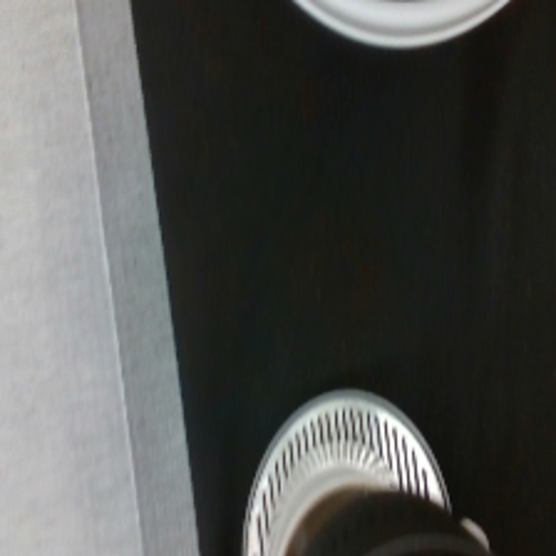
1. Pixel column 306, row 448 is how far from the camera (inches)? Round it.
About 17 inches
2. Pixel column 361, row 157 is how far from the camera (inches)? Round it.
About 18 inches
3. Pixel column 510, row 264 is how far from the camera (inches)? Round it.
About 18 inches
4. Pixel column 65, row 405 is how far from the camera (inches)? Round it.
About 18 inches
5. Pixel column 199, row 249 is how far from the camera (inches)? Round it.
About 18 inches
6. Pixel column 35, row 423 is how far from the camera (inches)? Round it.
About 18 inches
